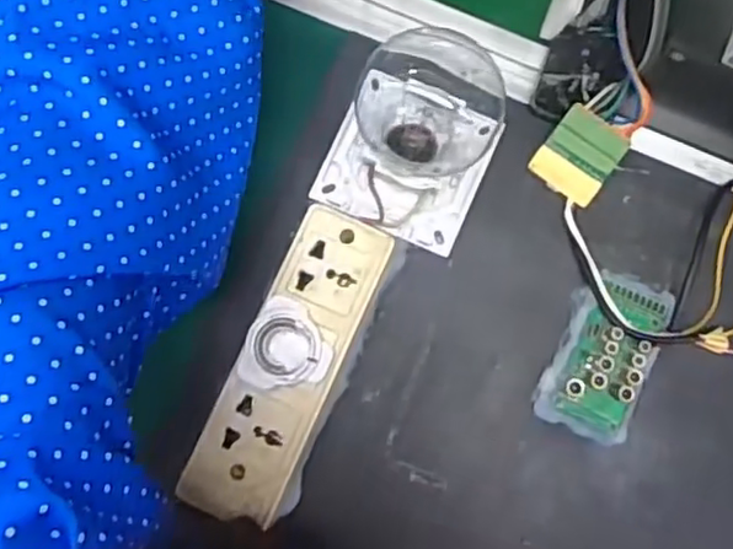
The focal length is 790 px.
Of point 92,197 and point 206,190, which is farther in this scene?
point 206,190

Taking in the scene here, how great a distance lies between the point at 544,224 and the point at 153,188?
234 millimetres

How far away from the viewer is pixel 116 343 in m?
0.30

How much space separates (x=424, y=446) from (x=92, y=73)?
0.867 feet

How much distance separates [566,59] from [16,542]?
37.4 centimetres

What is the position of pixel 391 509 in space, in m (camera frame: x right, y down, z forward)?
(0.014, 0.128, 0.442)

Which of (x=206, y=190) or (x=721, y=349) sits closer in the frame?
(x=206, y=190)

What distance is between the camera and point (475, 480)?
17.47 inches

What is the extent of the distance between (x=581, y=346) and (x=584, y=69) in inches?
6.39

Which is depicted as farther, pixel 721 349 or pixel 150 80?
pixel 721 349

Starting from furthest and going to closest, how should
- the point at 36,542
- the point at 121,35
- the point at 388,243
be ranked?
the point at 388,243, the point at 121,35, the point at 36,542

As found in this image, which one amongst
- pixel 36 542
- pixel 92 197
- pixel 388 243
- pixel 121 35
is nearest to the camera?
pixel 36 542

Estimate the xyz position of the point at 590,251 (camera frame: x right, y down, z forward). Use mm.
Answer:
(129, -14, 452)

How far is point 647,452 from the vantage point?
17.55 inches

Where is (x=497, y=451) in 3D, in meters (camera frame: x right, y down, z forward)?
(0.073, 0.097, 0.445)

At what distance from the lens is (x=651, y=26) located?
475 mm

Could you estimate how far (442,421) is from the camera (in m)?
0.45

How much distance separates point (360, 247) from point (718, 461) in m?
0.23

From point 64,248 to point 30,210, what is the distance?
20mm

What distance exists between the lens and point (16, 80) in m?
0.31

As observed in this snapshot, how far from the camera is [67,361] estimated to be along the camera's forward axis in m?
0.28

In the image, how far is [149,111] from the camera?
0.34 metres

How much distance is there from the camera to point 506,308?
453mm
